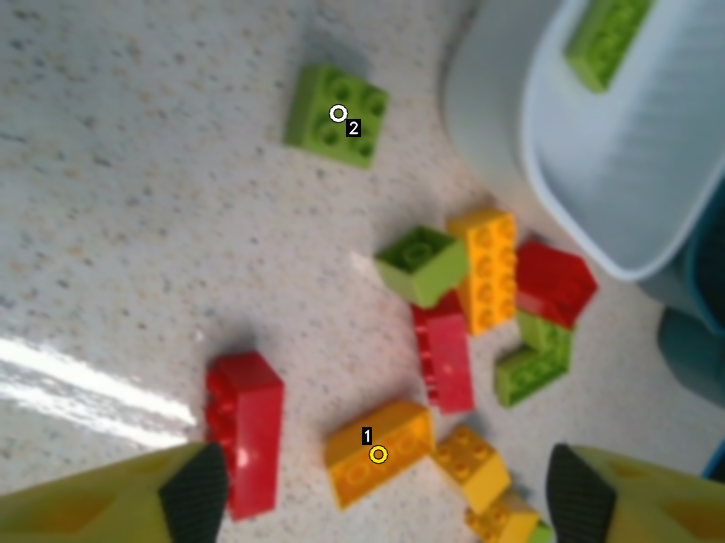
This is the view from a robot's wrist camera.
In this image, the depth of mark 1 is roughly 24.8 cm.
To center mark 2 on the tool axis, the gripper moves 1.9 cm left and 5.2 cm up.
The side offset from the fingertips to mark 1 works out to 0.4 cm left.
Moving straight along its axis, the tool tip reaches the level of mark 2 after 12.1 cm.
